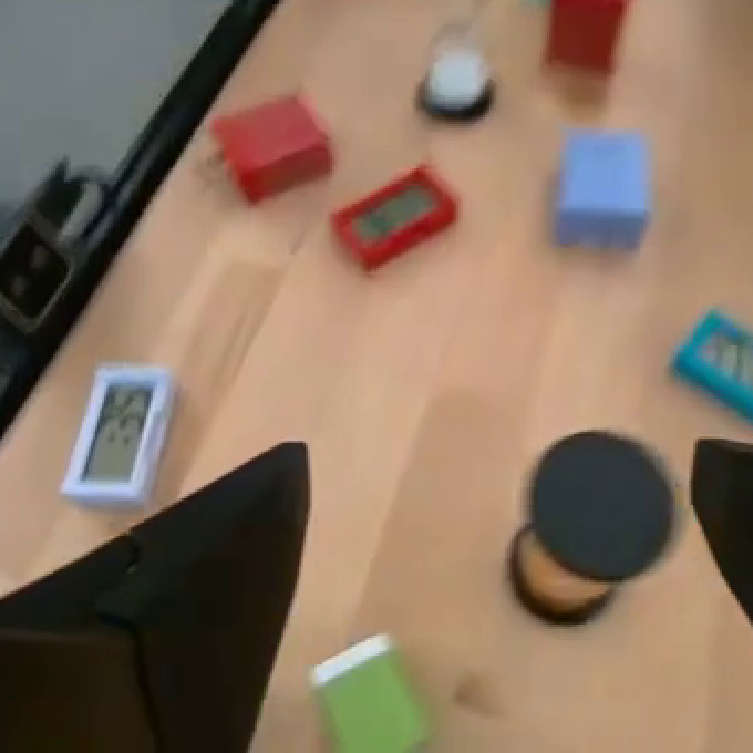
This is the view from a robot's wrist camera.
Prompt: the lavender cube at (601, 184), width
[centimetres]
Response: 4.8 cm

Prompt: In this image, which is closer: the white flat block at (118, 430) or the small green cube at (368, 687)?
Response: the small green cube

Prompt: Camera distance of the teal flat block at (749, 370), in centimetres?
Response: 33.6 cm

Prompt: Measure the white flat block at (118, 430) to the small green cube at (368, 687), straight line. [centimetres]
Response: 16.2 cm

